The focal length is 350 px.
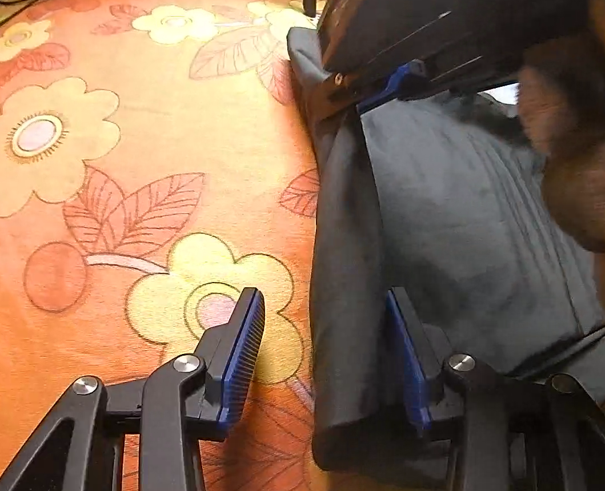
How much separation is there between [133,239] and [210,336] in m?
0.075

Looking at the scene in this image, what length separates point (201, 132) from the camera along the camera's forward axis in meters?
0.188

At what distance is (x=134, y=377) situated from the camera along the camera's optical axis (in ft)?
0.393

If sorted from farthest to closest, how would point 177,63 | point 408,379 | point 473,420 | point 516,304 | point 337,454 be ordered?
point 177,63, point 516,304, point 337,454, point 408,379, point 473,420

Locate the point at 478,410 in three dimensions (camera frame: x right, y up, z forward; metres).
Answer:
(0.036, -0.036, 0.062)

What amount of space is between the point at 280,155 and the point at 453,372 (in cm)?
15.4

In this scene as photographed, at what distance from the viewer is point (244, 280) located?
0.154 m

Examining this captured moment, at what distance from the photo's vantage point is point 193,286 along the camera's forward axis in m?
0.146

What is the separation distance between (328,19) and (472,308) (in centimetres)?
15.1

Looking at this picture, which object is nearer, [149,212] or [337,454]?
[337,454]

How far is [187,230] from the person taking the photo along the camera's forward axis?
6.21 inches

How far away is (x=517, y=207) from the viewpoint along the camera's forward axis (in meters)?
0.211

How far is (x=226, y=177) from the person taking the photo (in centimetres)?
17.8

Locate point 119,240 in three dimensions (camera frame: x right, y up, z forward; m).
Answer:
(-0.083, 0.001, 0.145)

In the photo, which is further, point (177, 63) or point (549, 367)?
point (177, 63)

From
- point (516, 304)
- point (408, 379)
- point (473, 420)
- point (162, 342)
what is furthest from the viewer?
point (516, 304)

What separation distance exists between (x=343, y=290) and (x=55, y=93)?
0.695ft

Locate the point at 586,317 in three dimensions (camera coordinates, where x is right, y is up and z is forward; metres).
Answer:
(0.185, -0.055, 0.175)

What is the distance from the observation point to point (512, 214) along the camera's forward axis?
0.205m

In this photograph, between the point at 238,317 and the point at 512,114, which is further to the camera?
the point at 512,114

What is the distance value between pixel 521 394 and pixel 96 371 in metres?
0.140

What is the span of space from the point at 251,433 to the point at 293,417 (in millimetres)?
18

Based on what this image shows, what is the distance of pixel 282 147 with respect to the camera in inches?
7.84
